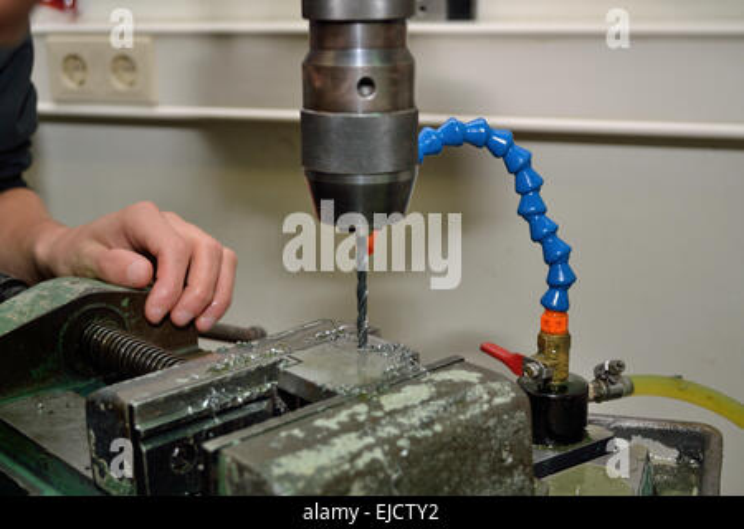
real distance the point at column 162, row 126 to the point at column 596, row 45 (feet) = 2
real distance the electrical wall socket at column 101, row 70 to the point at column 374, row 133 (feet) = 3
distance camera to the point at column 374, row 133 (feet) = 3
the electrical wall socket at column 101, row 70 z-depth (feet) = 6
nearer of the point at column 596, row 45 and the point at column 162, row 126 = point at column 596, row 45
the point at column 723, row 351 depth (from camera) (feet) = 5
